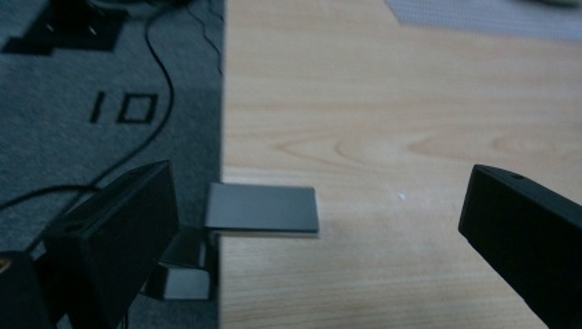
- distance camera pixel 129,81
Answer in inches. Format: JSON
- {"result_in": 41.8}
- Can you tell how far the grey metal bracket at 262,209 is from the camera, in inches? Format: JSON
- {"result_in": 5.0}
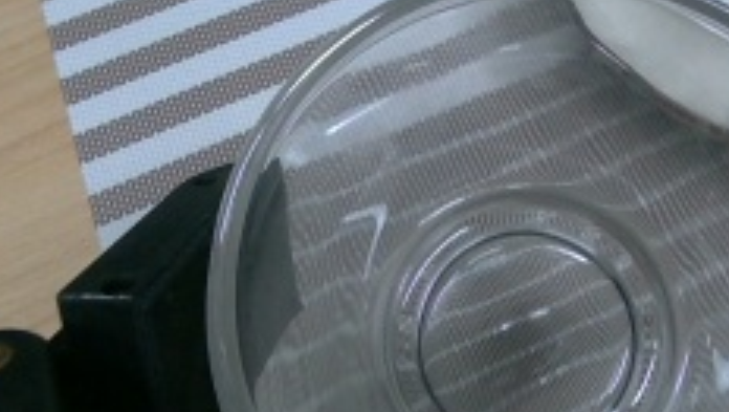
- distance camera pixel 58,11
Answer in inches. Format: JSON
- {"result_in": 9.7}
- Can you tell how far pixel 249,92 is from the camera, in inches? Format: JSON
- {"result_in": 8.7}
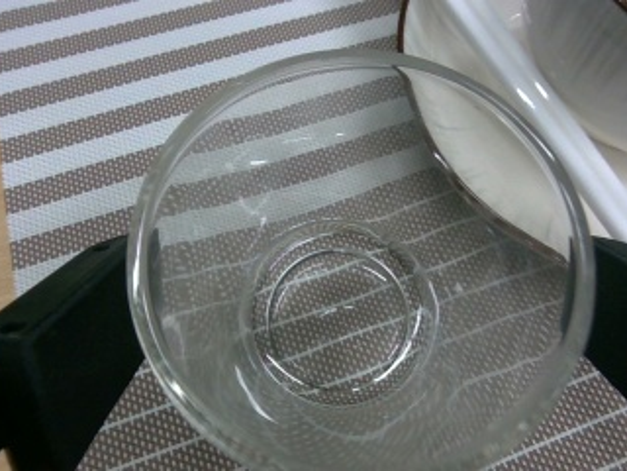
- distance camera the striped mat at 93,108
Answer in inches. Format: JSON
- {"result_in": 6.8}
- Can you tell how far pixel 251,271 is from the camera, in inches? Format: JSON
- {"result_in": 5.3}
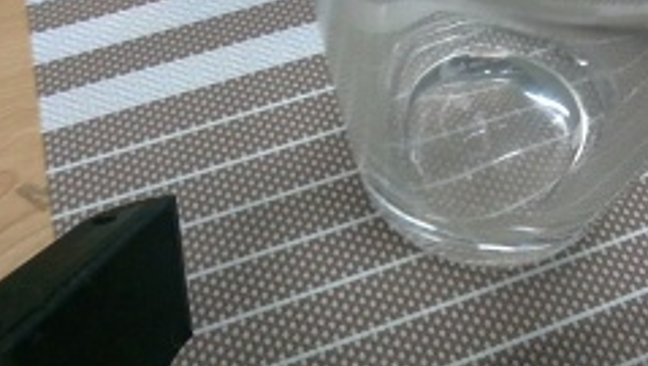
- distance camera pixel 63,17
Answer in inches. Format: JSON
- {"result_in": 7.0}
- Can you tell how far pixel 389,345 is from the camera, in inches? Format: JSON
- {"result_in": 4.9}
